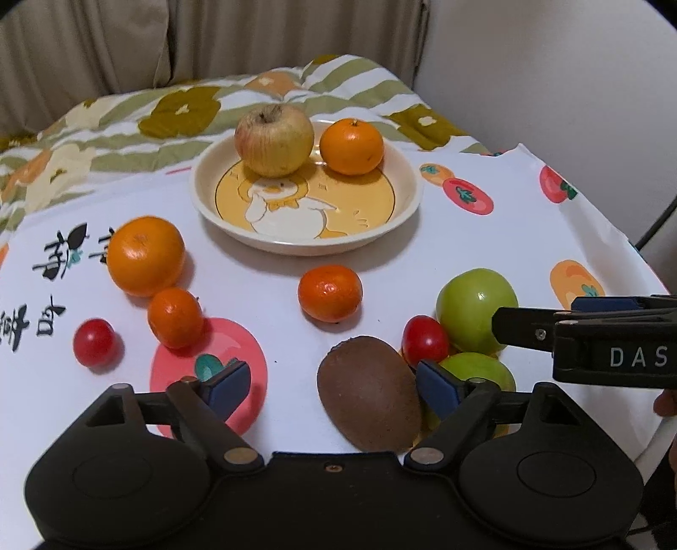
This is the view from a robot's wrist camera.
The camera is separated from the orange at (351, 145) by 0.26 m.
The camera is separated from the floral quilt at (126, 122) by 0.70 m.
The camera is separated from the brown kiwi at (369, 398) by 0.15 m.
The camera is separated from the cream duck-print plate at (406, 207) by 0.23 m.
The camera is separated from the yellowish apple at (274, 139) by 0.24 m.
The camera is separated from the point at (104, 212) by 0.25 m.
